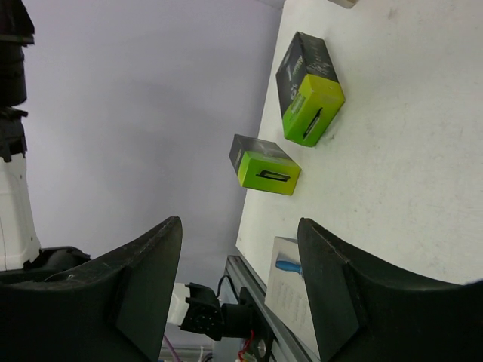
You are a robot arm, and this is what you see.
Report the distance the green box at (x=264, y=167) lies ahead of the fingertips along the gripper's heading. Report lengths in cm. 26.7 centimeters.
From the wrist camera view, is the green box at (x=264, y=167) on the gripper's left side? No.
